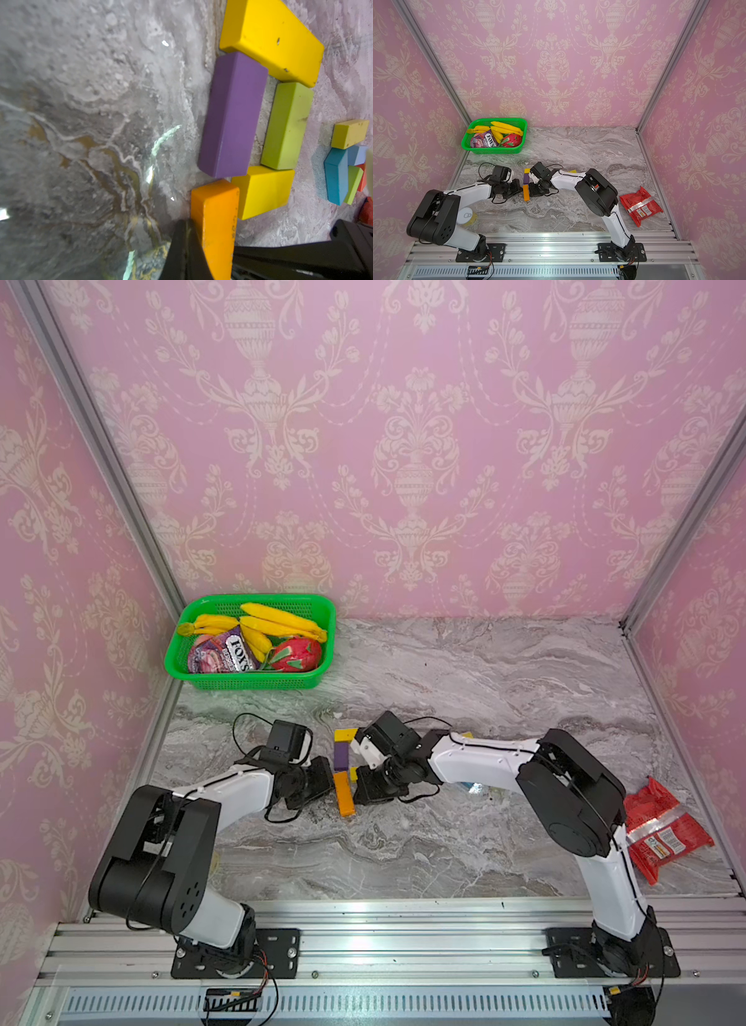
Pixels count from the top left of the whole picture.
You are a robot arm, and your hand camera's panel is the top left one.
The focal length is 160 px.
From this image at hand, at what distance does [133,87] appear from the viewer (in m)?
0.067

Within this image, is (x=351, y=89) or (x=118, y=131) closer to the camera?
(x=118, y=131)

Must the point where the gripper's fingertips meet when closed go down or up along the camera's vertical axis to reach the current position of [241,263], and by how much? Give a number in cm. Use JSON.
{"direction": "down", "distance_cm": 3.3}

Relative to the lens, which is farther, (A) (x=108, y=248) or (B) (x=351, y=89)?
(B) (x=351, y=89)

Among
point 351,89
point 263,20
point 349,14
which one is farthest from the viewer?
point 351,89

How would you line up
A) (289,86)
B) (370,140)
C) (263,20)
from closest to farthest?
(263,20), (289,86), (370,140)

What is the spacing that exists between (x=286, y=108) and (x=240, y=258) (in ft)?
0.352

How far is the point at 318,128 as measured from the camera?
0.178m

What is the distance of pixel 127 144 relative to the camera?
71 millimetres

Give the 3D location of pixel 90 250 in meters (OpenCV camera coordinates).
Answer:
(-0.044, 0.047, 0.072)

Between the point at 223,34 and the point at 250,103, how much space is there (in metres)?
0.037

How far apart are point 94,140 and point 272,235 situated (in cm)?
19.3

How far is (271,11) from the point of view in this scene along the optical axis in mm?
81

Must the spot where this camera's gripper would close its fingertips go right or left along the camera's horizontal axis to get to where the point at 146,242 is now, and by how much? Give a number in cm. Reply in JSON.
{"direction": "left", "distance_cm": 2.2}

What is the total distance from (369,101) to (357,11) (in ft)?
0.555

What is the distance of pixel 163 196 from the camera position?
0.087 meters

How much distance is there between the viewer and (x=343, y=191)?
23.2cm

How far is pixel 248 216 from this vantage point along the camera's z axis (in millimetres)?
109

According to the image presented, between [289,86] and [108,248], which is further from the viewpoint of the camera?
[289,86]

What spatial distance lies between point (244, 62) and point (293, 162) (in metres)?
0.094

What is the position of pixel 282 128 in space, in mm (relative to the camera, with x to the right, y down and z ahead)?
(70, -8, 116)

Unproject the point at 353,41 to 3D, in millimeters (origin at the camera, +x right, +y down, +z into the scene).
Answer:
(197, -109, 184)

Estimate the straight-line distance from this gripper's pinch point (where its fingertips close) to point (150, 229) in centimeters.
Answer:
2.2

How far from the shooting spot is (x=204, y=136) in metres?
0.091

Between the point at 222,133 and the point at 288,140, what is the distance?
6.8cm

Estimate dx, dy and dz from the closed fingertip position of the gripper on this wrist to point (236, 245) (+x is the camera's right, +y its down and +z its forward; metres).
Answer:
(0.044, 0.036, 0.040)

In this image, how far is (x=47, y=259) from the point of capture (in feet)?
0.208
